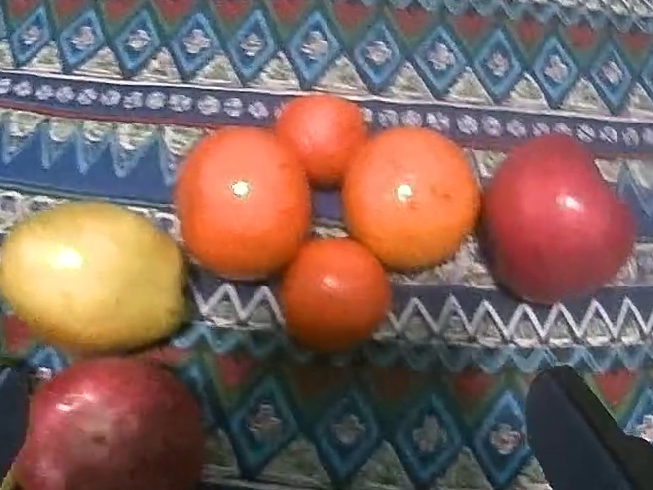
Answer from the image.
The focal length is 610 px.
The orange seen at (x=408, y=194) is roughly 6 cm across.
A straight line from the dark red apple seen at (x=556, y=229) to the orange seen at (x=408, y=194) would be 6 cm long.
